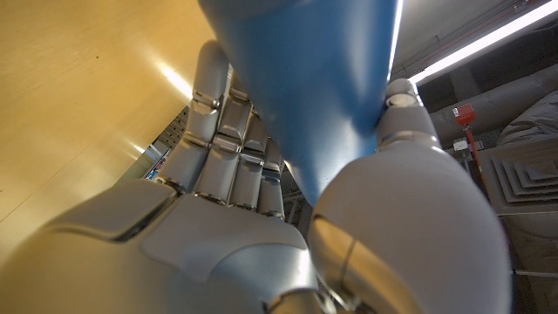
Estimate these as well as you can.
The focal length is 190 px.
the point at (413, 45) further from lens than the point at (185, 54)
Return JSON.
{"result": true}
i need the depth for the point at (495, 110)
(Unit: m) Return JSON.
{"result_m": 2.01}
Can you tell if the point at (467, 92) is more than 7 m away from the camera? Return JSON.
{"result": false}
